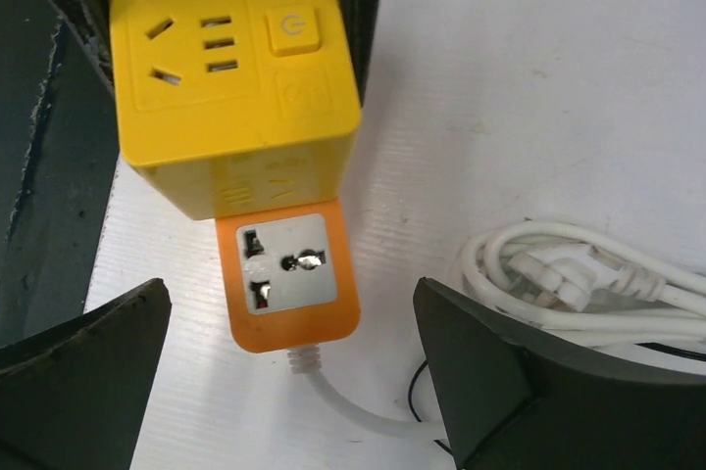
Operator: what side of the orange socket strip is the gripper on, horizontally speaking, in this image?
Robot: Left.
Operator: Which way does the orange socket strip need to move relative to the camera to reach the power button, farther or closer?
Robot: Closer.
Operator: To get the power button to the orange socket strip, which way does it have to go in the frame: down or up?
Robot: Down.
